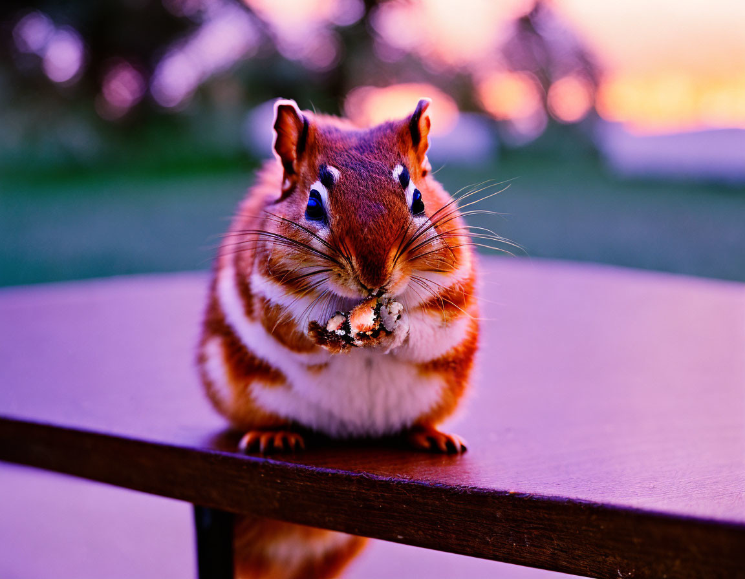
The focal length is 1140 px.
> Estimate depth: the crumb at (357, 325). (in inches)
11.4 inches.
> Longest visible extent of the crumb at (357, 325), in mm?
24 millimeters.
